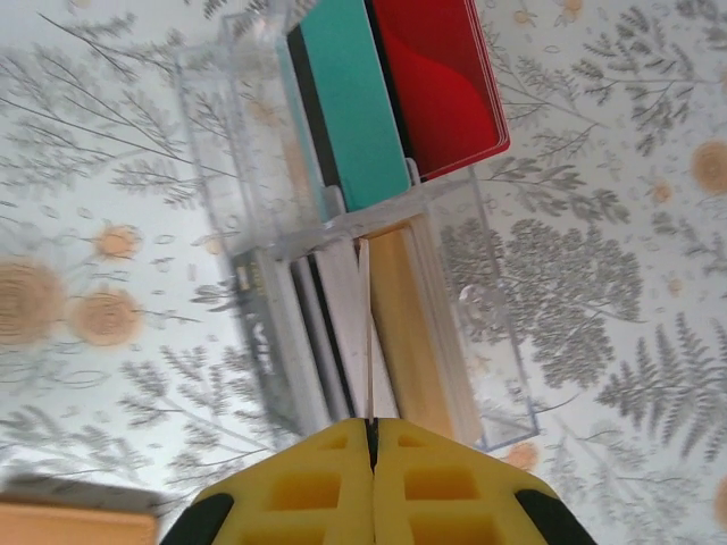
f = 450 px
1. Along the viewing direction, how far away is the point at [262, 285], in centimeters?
about 19.0cm
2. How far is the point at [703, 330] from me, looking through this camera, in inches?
about 12.2in
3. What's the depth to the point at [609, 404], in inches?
about 11.3in
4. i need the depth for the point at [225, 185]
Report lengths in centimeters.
about 23.8cm
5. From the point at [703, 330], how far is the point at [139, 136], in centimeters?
about 38.2cm
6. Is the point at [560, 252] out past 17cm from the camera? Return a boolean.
true
